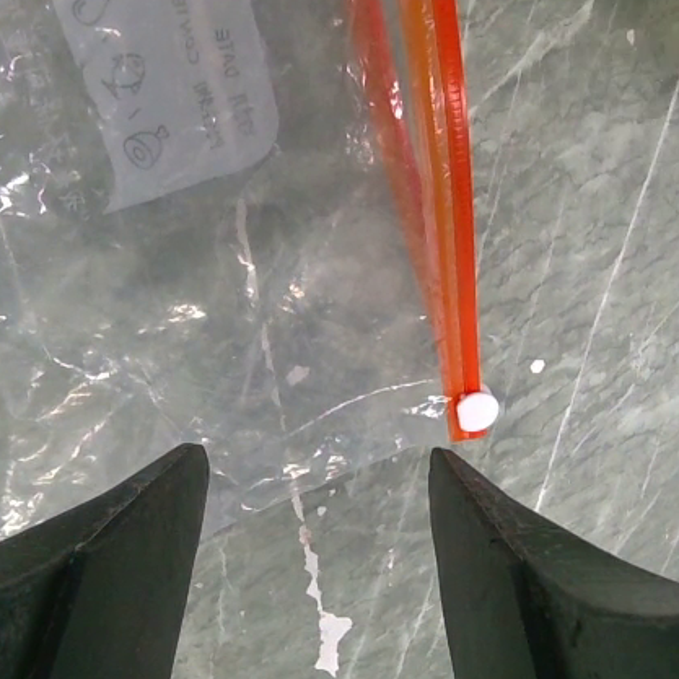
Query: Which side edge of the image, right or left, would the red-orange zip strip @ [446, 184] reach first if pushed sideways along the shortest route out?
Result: Right
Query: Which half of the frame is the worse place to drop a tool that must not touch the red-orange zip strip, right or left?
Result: Right
